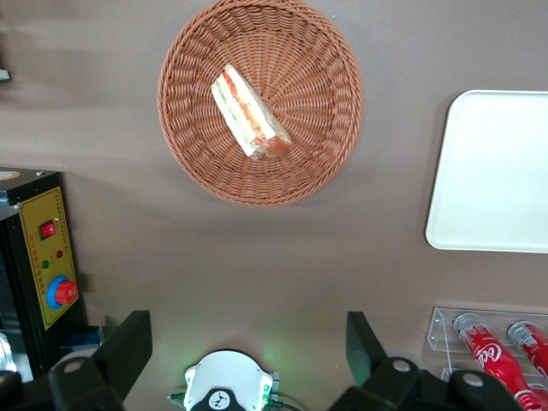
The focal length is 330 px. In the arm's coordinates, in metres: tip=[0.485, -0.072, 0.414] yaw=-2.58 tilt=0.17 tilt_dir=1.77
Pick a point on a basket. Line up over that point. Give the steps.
Basket: pixel (288, 50)
Going straight down, the gripper lands at: (281, 164)
Offset right in the image ≈ 0.010 m
Offset up in the image ≈ 0.168 m
Image right, in the arm's axes = (cos(yaw), sin(yaw)) = (cos(-2.58), sin(-2.58)) = (-0.846, -0.533)
Image up, in the arm's axes = (-sin(yaw), cos(yaw)) = (0.533, -0.846)
Move = offset right × image right + offset up × image up = 0.010 × (-0.846, -0.533) + 0.168 × (0.533, -0.846) = (0.081, -0.147) m
New position = tip + move = (0.485, -0.072) + (0.081, -0.147) = (0.566, -0.219) m
Distance to move = √(0.081² + (-0.147)²) = 0.168 m
Lined up before the move (within 0.02 m)? 0.168 ≥ 0.02, so no
